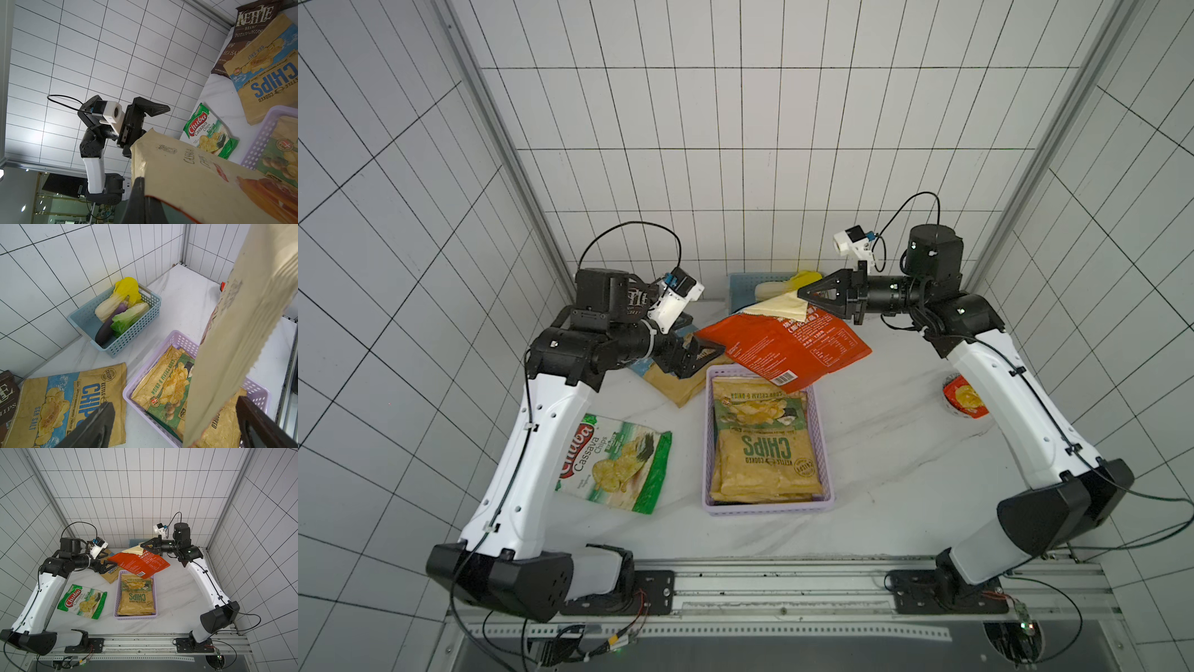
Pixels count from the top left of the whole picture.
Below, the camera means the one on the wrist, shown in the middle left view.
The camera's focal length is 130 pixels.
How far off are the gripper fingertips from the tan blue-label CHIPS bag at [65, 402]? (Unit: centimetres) Approx. 43.5 centimetres
